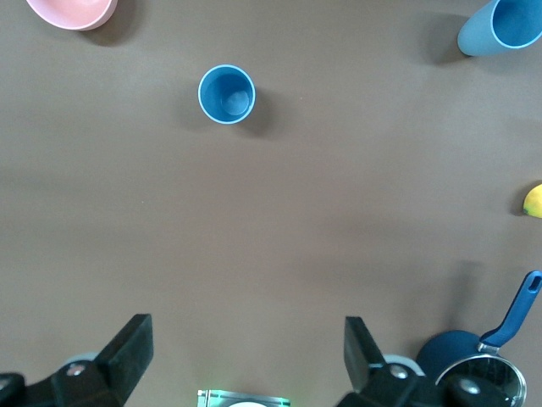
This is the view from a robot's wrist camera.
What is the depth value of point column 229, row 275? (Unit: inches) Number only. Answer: 24.9
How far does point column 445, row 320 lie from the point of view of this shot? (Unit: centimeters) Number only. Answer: 65.7
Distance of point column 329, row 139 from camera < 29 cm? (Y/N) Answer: N
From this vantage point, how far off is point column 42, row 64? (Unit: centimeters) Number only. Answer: 54.1
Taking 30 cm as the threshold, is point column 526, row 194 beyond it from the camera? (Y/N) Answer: Y
